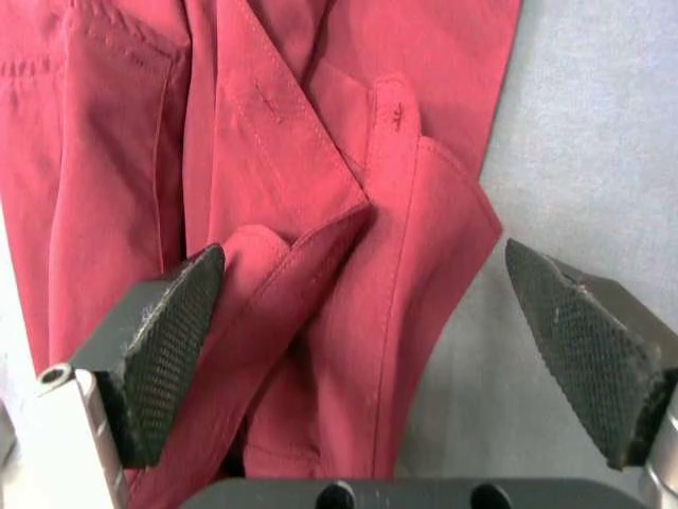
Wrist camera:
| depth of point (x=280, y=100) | 5.8 in |
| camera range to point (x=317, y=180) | 5.7 in |
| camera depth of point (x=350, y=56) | 6.0 in |
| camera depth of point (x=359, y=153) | 5.7 in |
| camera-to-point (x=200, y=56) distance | 6.4 in |
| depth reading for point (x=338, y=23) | 6.1 in |
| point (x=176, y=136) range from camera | 6.7 in |
